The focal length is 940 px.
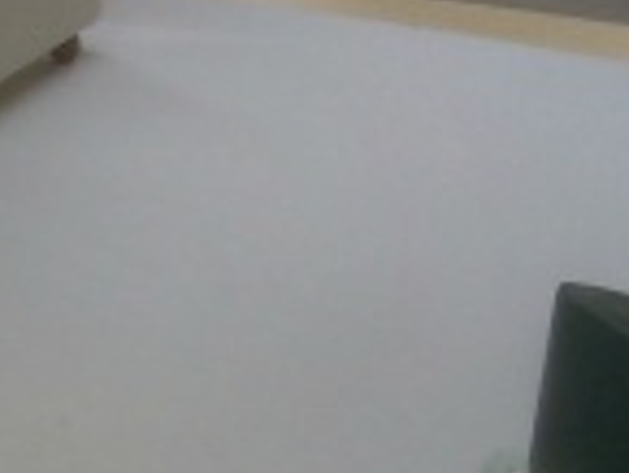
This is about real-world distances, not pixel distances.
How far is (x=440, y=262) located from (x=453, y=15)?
27.4cm

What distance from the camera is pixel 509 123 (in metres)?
0.42

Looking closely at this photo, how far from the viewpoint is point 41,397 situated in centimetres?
27.2

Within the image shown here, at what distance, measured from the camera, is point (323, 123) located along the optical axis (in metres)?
0.42

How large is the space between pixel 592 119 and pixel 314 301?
6.77 inches

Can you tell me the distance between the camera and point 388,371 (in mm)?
289

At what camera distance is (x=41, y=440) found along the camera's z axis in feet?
0.84

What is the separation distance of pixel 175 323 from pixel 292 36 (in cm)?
24.0

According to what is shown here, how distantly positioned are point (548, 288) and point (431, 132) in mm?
112

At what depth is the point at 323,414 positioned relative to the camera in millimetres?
272

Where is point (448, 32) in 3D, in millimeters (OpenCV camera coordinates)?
(64, -102, 503)

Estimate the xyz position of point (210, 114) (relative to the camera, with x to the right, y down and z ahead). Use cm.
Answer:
(-4.8, -5.5, 42.7)

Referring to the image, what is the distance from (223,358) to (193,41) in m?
0.25

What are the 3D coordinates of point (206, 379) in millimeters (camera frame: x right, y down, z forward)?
(-33, 43, 282)

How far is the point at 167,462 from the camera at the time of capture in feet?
0.83

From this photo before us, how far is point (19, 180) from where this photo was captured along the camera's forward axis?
377 mm

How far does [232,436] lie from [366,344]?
0.184ft

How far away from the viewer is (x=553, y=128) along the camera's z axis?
41.8cm
